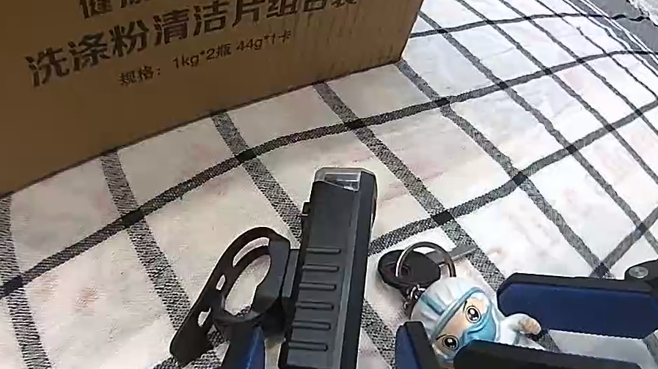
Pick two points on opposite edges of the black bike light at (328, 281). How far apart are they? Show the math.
True size ≈ 2.0 cm
Edge pixels: (292, 277), (364, 286)
Size in pixels = sqrt((364 - 292)^2 + (286 - 277)^2) = 73 px
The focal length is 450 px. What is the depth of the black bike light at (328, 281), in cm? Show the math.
Distance from the camera = focal length * true size / size in pixels = 450 * 2.0 / 73 = 12.3 cm
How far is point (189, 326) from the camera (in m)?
0.123
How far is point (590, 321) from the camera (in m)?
0.121
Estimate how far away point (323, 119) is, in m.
0.198
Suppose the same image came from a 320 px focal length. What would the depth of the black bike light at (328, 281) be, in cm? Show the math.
Distance from the camera = focal length * true size / size in pixels = 320 * 2.0 / 73 = 8.8 cm
